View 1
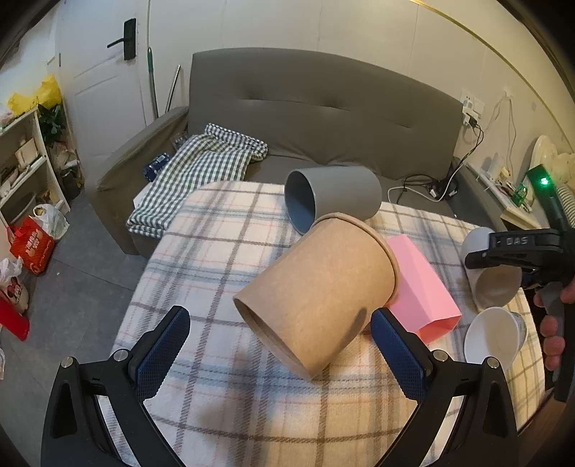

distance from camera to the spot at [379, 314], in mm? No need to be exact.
98 mm.
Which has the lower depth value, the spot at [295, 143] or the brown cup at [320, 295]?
The brown cup at [320, 295].
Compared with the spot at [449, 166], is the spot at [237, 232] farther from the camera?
No.
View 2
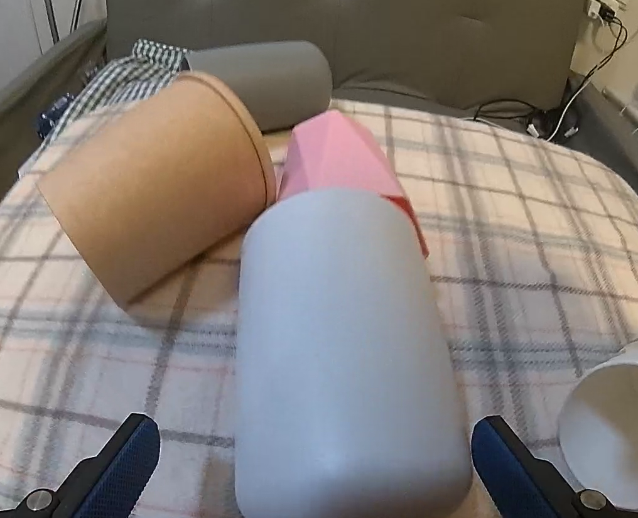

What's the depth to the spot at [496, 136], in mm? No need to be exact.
330 mm.
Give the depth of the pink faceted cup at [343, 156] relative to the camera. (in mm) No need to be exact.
166 mm.
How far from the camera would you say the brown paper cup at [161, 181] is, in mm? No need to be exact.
139 mm.
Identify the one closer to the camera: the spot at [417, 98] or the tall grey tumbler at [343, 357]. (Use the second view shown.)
The tall grey tumbler at [343, 357].
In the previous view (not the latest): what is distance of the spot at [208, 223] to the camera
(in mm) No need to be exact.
249 mm.
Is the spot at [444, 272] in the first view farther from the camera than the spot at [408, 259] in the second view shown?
Yes.
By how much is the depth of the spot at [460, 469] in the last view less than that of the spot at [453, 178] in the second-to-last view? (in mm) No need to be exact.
629 mm.
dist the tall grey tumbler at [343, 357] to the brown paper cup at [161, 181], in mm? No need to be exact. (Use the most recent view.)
98 mm.
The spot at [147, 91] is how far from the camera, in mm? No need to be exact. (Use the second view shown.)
653 mm.
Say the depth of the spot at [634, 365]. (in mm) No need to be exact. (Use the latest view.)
104 mm.
